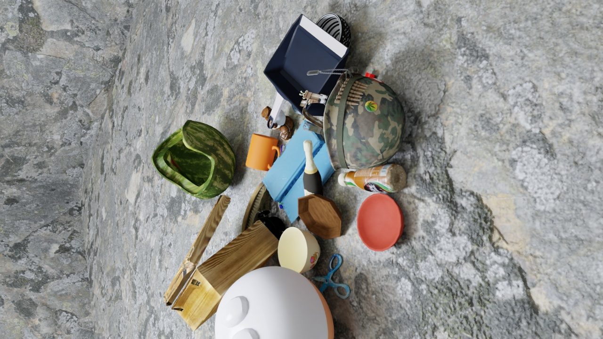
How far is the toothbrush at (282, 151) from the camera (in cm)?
123.6
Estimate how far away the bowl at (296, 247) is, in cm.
108.1
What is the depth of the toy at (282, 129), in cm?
120.5
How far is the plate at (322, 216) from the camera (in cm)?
103.9
